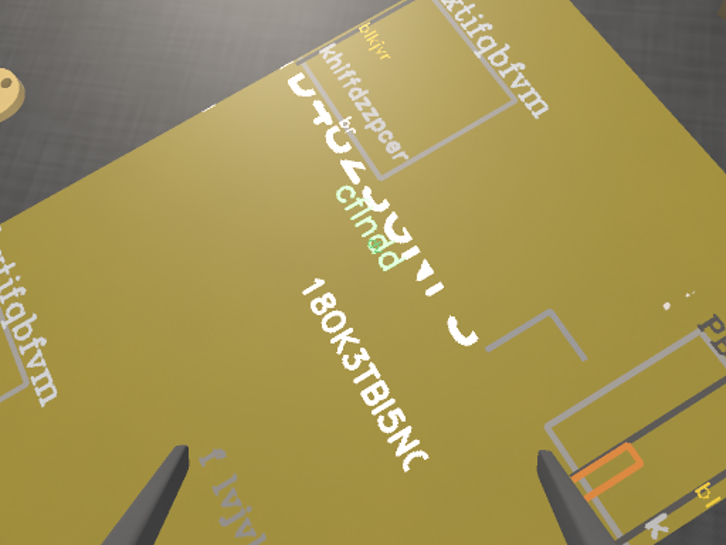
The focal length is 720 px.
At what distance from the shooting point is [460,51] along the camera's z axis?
8.22 inches

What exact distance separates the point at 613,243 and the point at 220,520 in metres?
0.120

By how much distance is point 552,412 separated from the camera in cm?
17.4

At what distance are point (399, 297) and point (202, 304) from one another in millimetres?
53

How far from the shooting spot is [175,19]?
24.1 cm

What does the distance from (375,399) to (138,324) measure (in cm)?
6.7

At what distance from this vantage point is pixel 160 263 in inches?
7.80

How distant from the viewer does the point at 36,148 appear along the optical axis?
0.231 metres

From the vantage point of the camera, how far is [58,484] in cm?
18.2

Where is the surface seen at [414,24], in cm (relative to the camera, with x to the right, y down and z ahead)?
(1.6, -7.5, 21.4)

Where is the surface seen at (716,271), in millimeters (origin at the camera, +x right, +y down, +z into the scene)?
(89, 0, 180)

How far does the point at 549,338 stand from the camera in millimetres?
179

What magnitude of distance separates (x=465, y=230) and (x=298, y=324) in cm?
5.1

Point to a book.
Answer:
(366,324)

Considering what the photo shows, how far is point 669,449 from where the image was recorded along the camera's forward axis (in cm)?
16.8
